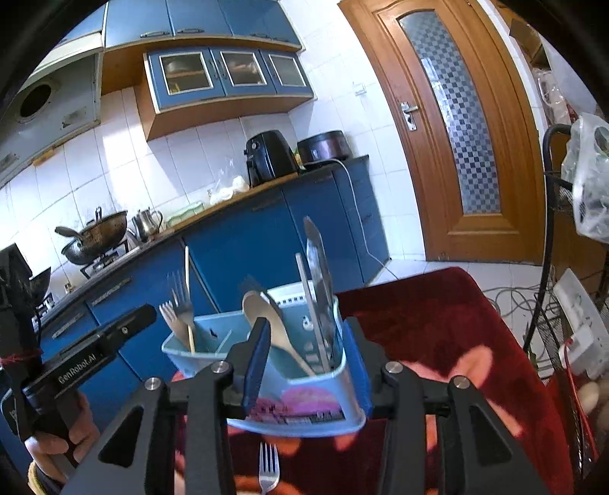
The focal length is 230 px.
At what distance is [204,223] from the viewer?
2.353ft

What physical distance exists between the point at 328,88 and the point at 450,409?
1742 mm

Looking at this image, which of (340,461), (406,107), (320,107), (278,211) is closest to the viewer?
(340,461)

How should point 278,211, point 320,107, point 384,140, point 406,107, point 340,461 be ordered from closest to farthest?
point 340,461 < point 278,211 < point 406,107 < point 384,140 < point 320,107

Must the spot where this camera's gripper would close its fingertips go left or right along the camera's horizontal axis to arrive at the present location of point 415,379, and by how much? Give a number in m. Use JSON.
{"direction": "right", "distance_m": 0.038}

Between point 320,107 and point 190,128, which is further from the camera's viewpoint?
point 320,107

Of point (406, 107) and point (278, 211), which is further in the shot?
point (406, 107)

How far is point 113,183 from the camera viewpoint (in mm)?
816

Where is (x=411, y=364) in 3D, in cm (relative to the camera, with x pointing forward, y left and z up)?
(25.0, -13.2, -12.5)

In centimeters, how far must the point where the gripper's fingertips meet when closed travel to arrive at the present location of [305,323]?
8.9

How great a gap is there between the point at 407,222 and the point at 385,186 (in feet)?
0.931

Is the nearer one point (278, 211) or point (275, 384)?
point (275, 384)

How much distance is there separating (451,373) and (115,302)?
2.592ft

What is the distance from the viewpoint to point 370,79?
1.065m

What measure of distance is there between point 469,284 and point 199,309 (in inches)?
29.73

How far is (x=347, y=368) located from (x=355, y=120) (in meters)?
1.553

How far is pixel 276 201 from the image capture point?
36.58 inches

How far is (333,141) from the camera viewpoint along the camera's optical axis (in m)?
1.264

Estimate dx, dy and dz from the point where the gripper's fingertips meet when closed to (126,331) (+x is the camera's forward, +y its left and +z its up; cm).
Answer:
(0.8, 14.0, -1.6)

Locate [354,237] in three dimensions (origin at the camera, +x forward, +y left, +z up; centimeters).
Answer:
(133.2, -28.8, 15.8)

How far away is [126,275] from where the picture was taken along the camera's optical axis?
541 mm

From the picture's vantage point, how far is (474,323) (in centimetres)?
25.7

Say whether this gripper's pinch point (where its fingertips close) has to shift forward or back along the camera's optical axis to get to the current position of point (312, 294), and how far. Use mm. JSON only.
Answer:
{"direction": "forward", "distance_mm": 74}

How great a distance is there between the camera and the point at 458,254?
4.186ft

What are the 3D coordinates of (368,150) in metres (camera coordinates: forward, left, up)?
(1.366, -0.415, 0.745)

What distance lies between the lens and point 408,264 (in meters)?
1.541

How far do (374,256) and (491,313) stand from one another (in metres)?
1.270
